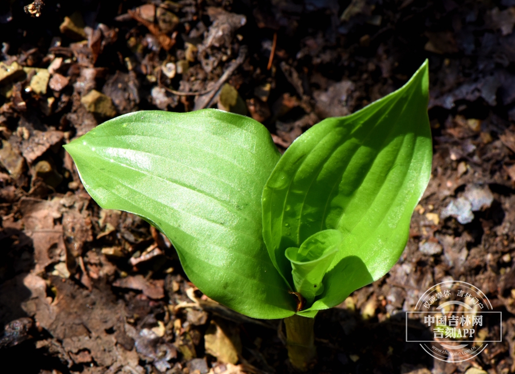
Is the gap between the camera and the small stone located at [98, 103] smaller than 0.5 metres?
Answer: Yes
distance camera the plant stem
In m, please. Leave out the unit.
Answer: 0.174
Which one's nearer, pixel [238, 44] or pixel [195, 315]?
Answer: pixel [195, 315]
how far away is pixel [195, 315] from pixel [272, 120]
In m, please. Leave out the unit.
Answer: 0.088
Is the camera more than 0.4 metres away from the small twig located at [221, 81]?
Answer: No
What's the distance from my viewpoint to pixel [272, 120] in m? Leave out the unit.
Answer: 0.225
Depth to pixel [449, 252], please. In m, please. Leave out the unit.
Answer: 0.204
